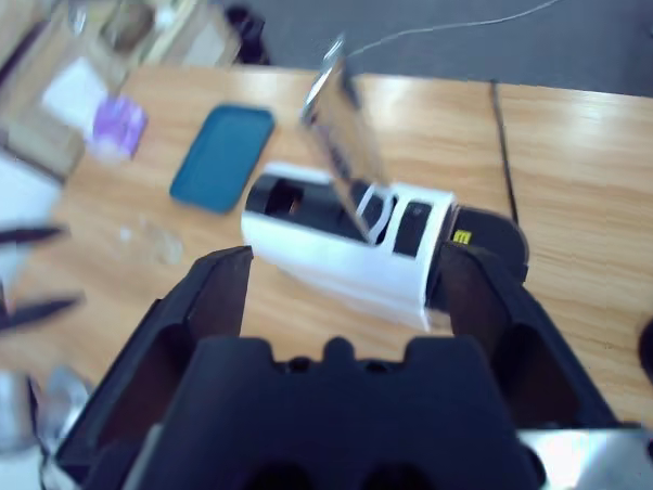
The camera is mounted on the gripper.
Measured in 3D, the distance from the spot at pixel column 417, row 74 to the tray at column 221, row 157 is 125 centimetres.
Measured in 3D, the distance from the white machine at column 350, row 254 to the spot at pixel column 471, row 191 is 29 centimetres.
Measured in 3D, the distance from the spot at pixel column 233, row 208 to the spot at pixel column 359, row 272 is 40 centimetres.
Measured in 3D, the distance from the spot at pixel column 581, row 228 to the spot at pixel column 242, row 71 is 72 centimetres.
Relative to the camera, the spot at pixel column 581, row 228 sits at a depth of 41 centimetres.
Looking at the tray at column 221, row 157 and the white machine at column 350, row 254, the one further back is the tray.
Looking through the camera, the spot at pixel column 242, row 71 is about 75 centimetres away.
The estimated depth of the spot at pixel column 233, row 208 from the camera is 61 centimetres.
